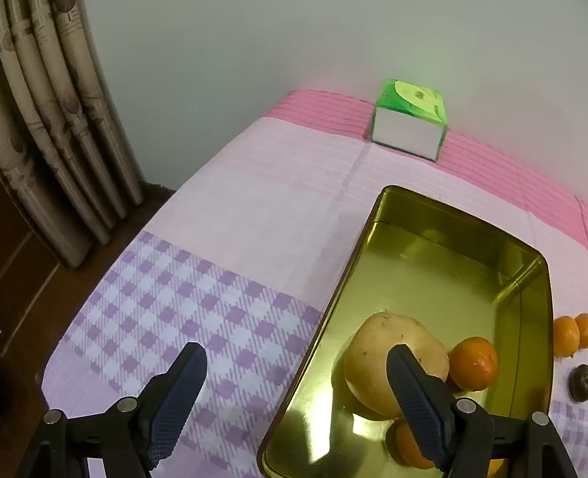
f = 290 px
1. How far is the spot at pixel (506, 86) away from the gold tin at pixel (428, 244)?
32.0 cm
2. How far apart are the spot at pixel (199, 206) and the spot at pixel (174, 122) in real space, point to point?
54.4 cm
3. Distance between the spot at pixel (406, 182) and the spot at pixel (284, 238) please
16.4 cm
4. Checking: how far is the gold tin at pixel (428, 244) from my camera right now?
25.0 cm
